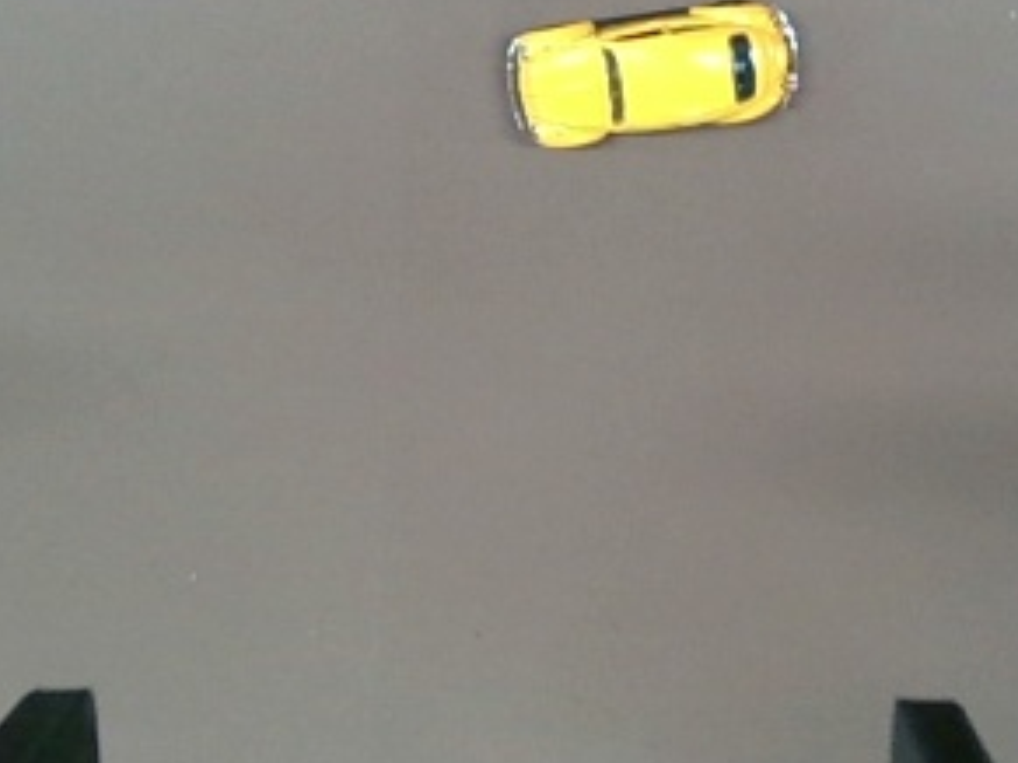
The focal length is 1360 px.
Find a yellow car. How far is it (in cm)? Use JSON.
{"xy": [715, 64], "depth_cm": 51.3}
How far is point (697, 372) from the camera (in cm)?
57.8
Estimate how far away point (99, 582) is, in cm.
60.4
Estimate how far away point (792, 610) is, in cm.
60.2
